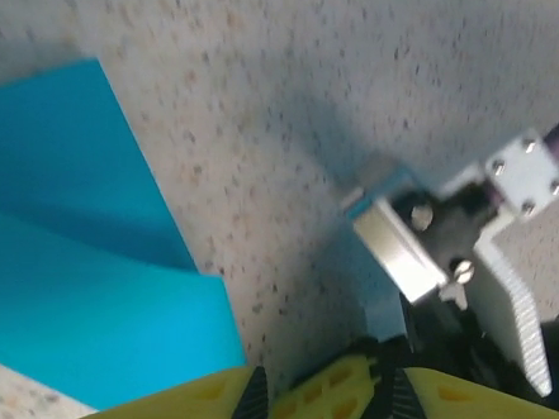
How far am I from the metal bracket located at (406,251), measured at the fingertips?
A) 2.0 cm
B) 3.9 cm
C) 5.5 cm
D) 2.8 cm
C)
